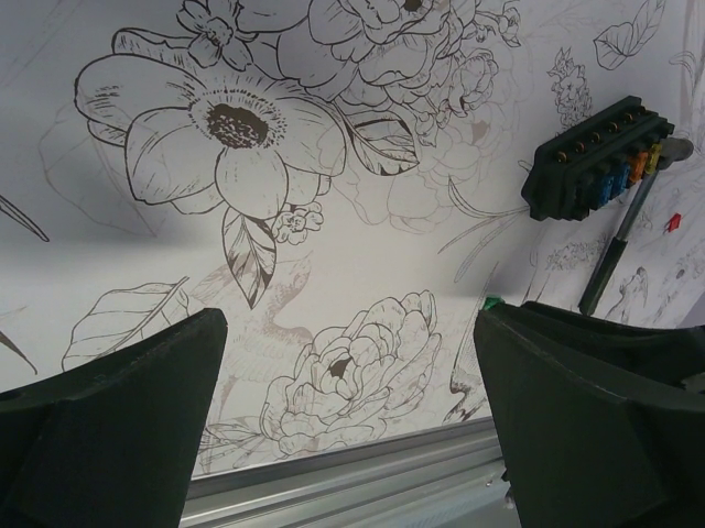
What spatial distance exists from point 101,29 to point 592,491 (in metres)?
0.17

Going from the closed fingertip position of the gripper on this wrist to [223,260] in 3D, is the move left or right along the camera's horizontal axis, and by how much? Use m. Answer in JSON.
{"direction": "left", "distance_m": 0.048}

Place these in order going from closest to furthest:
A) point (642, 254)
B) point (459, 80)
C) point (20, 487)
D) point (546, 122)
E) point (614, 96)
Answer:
point (20, 487), point (459, 80), point (546, 122), point (614, 96), point (642, 254)

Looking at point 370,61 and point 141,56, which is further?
point 370,61

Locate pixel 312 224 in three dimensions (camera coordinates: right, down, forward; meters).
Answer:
(-0.019, -0.019, 0.197)

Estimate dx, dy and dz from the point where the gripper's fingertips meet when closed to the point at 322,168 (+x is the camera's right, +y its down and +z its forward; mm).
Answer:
(-7, -59, 35)

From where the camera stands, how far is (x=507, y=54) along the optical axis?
0.21 metres

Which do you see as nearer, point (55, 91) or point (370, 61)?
point (55, 91)

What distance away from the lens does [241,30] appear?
0.14m

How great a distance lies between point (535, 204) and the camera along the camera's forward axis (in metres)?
0.28

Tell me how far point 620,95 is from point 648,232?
19.8 centimetres

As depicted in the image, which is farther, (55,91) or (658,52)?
(658,52)

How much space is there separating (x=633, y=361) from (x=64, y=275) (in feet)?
0.83

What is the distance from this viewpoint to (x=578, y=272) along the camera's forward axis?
37.7 cm

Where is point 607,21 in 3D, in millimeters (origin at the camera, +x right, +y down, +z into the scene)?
(142, -137, 239)

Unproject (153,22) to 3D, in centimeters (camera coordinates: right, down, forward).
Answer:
(-6.0, -7.3, 12.8)

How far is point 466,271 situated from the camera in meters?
0.28

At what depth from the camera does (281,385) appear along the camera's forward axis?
23.8 centimetres

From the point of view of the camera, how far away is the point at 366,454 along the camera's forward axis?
13.16 inches

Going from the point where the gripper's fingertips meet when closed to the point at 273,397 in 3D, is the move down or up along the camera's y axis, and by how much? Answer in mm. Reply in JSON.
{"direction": "down", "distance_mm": 56}

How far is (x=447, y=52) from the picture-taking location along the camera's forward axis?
0.19 metres

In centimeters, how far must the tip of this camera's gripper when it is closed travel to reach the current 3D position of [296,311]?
7.1

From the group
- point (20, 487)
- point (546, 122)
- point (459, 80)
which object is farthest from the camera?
point (546, 122)

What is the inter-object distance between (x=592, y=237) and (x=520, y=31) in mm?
212

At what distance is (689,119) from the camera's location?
1.148ft

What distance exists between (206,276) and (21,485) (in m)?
0.12

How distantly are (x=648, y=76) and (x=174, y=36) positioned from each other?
0.993ft
